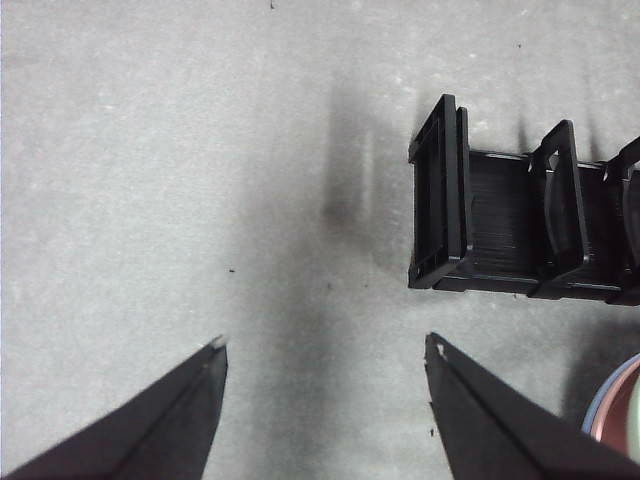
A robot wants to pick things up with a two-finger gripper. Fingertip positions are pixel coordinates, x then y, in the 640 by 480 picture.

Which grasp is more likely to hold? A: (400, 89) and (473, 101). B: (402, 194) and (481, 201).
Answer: B

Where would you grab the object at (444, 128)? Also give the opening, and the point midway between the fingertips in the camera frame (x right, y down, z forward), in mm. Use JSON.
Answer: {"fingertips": [[398, 204], [481, 189]], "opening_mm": 64, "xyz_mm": [80, -31, 321]}

